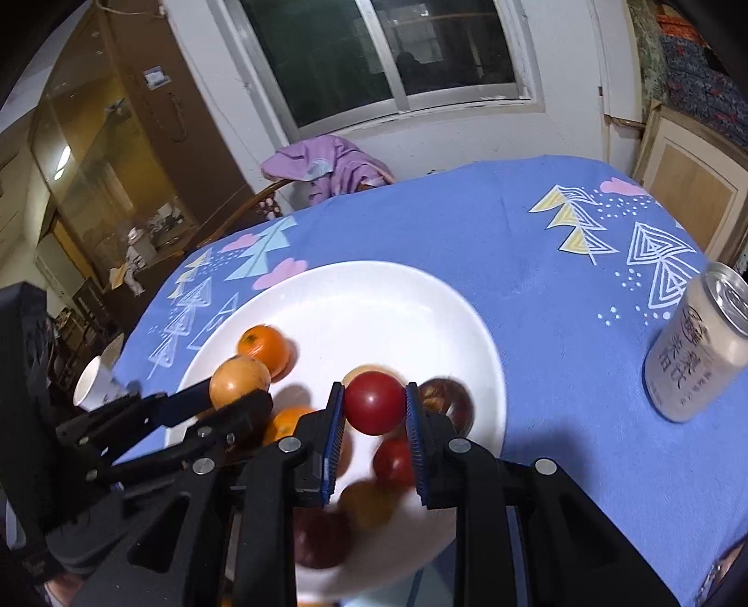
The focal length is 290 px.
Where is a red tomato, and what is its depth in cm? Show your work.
Pixel: (375, 397)
Opposite edges: (374, 371), (374, 435)
Apparent span = 435 − 371 = 64 px
Real span ≈ 2.6 cm
Depth = focal length × real span / apparent span = 290 × 2.6 / 64 = 11.8 cm
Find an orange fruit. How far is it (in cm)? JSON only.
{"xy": [263, 342], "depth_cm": 20.8}
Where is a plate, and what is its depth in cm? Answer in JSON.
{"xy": [349, 314], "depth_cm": 24.2}
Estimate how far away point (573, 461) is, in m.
0.12
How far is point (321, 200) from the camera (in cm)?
94.7
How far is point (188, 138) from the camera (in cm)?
82.7
